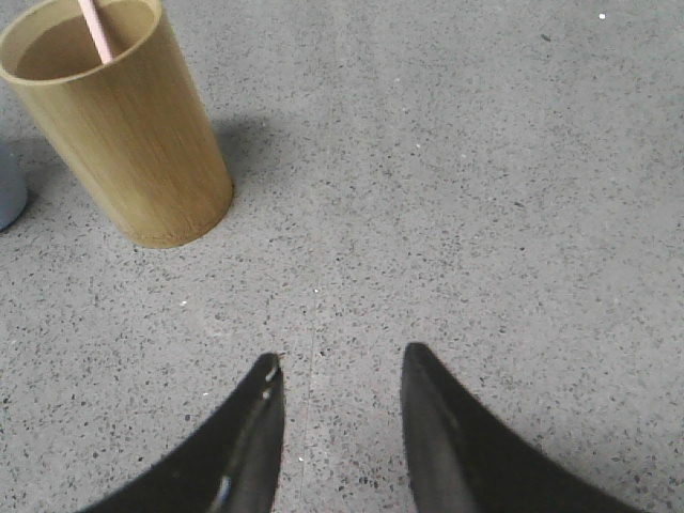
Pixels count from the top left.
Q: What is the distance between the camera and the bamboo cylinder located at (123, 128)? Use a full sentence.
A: The range from the camera to the bamboo cylinder located at (123, 128) is 0.253 m.
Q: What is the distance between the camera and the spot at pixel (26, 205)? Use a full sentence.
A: The range from the camera to the spot at pixel (26, 205) is 0.367 m.
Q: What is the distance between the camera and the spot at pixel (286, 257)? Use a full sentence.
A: The range from the camera to the spot at pixel (286, 257) is 0.320 m.
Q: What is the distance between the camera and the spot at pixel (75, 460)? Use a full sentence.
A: The range from the camera to the spot at pixel (75, 460) is 0.262 m.
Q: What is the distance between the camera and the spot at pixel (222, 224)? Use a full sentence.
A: The range from the camera to the spot at pixel (222, 224) is 0.339 m.
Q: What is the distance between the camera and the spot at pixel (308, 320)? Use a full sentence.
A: The range from the camera to the spot at pixel (308, 320) is 0.294 m.
